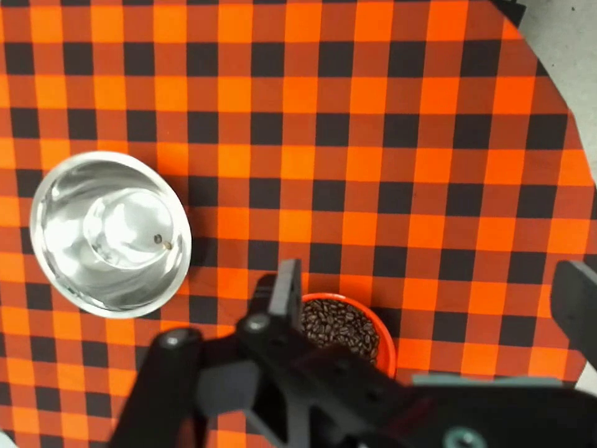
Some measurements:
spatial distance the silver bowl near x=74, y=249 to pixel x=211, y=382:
56.0cm
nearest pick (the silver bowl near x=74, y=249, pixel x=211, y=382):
pixel x=211, y=382
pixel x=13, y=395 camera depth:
72.7cm
